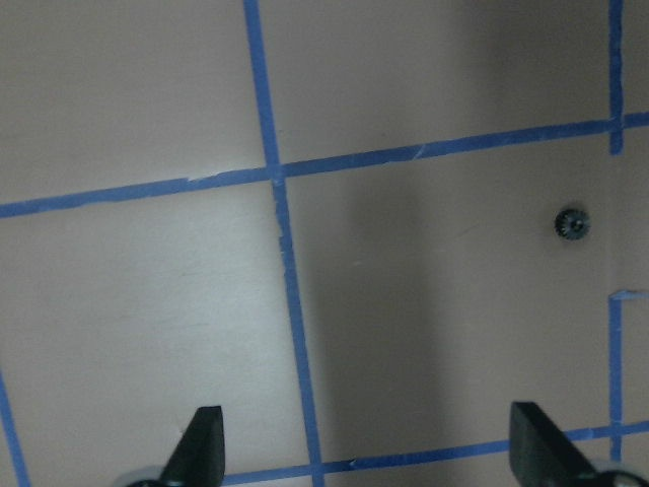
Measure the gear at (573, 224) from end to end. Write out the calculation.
Physical size ≈ 2.3 cm
Opposite edges: (555, 224), (589, 224)
Size in the image = 589 − 555 = 34 px
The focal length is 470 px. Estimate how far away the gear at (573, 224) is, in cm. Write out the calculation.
Distance = focal length × physical size ÷ size in the image = 470 × 2.3 ÷ 34 = 31.8 cm
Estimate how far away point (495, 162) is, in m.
0.337
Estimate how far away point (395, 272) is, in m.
0.353
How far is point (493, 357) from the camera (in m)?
0.365
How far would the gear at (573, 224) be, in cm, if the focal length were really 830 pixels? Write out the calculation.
Distance = focal length × physical size ÷ size in the image = 830 × 2.3 ÷ 34 = 56.1 cm
